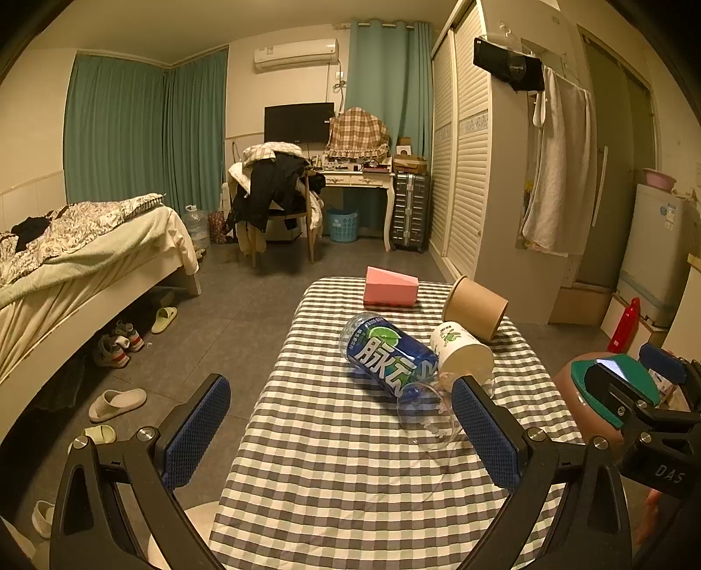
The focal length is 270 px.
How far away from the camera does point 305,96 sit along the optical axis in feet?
7.05

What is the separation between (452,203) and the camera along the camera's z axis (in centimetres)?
176.1

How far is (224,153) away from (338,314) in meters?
3.01

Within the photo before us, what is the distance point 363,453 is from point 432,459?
0.07 meters

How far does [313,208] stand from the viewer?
6.091ft

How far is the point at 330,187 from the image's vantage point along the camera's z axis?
8.295ft

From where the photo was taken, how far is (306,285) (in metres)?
1.73

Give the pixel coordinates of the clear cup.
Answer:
(432, 415)

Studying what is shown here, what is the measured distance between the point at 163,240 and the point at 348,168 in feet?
5.36

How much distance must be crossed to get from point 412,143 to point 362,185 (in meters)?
0.77

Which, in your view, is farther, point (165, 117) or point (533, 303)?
point (165, 117)

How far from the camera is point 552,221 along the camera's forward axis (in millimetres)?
968

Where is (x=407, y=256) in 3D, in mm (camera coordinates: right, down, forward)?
(579, -372, 2262)

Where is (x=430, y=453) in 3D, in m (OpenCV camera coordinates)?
(0.088, 0.150, 0.223)

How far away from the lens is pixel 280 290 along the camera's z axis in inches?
64.94

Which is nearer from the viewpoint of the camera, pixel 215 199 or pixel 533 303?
pixel 533 303

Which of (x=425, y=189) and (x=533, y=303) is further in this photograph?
(x=425, y=189)

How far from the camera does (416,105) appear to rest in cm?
205.3
